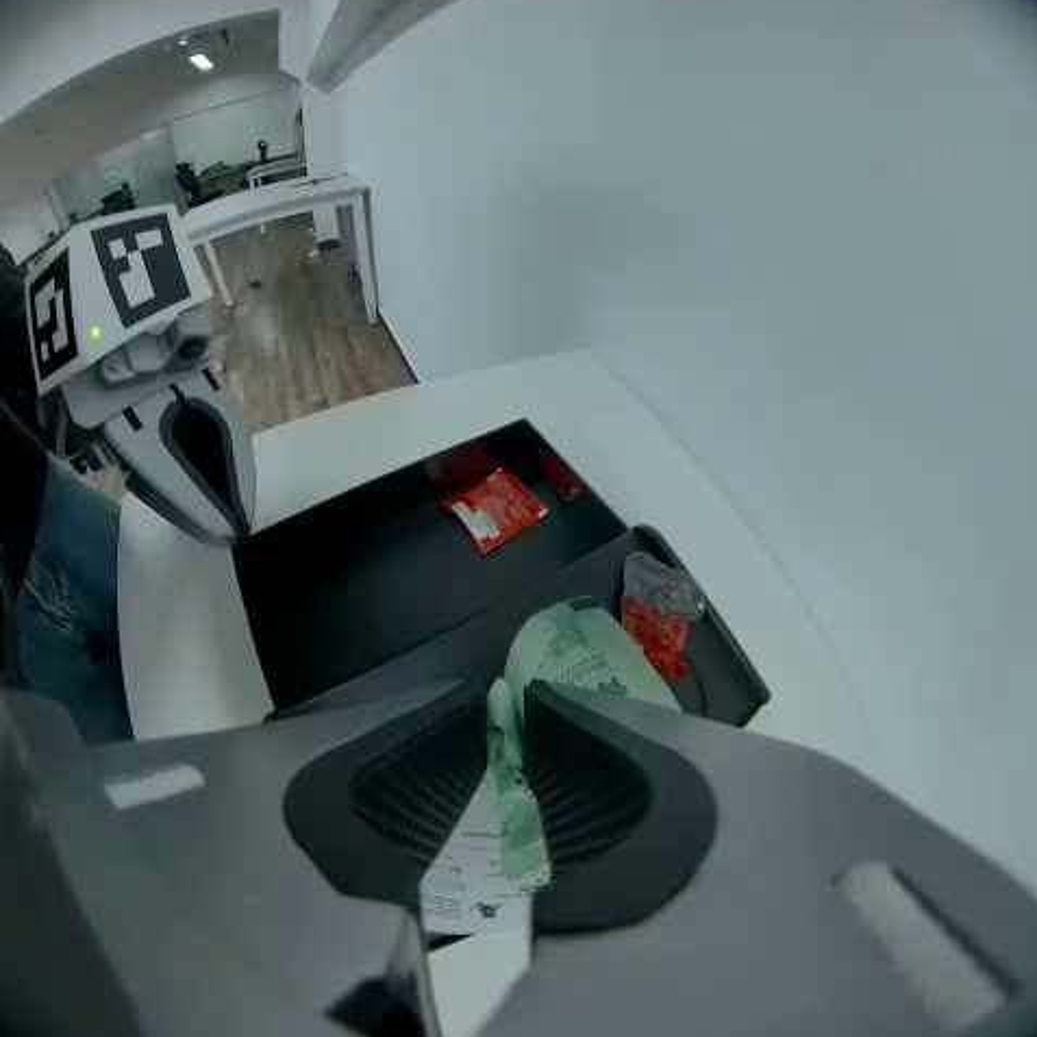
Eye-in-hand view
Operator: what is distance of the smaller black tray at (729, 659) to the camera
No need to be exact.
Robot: 17 centimetres
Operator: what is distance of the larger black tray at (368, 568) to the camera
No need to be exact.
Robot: 24 centimetres
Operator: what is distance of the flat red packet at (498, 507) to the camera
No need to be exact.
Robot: 27 centimetres
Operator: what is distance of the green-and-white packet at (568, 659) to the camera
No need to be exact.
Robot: 11 centimetres
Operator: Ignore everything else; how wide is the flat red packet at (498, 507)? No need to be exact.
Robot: 7 centimetres
